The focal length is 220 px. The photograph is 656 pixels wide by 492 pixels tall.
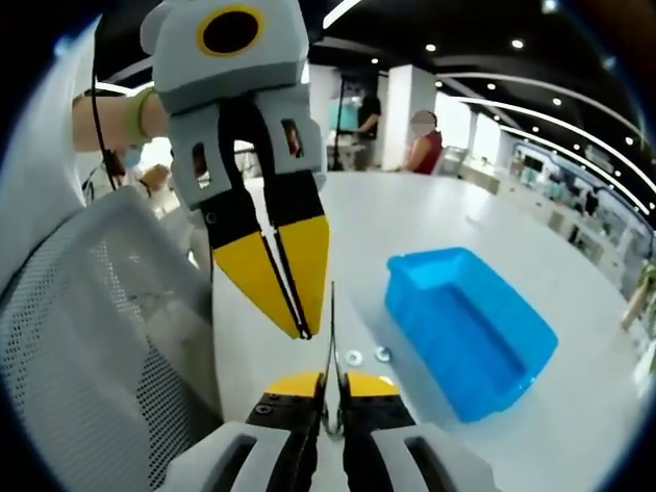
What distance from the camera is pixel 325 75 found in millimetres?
3377

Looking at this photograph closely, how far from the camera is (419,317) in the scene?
16.9cm

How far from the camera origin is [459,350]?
0.399 ft

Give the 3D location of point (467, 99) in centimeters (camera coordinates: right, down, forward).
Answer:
(323.7, -359.9, 361.6)

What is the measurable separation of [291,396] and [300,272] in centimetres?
5.1

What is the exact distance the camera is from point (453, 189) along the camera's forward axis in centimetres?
77.3

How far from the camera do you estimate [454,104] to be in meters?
3.718

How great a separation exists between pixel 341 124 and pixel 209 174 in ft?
6.817

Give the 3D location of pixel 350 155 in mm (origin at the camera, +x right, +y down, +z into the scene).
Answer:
(238, -991, 2263)

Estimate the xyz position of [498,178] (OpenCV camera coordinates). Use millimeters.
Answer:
(2224, -953, 2186)

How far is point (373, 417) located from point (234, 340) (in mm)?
158

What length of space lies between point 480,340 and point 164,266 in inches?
13.29

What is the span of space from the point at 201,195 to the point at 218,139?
2.9 centimetres

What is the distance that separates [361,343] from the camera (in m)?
0.182

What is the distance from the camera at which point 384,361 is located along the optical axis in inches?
6.50

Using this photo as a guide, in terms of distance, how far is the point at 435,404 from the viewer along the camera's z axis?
12.6 centimetres

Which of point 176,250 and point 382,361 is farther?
point 176,250

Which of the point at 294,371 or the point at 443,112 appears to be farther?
the point at 443,112

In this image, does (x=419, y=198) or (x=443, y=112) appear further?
(x=443, y=112)

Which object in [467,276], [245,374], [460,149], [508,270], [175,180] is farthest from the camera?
[460,149]

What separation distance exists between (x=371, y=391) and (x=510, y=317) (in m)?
0.196

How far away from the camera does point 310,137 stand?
9.8 centimetres

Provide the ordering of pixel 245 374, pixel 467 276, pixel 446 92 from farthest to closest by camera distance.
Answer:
pixel 446 92 → pixel 467 276 → pixel 245 374
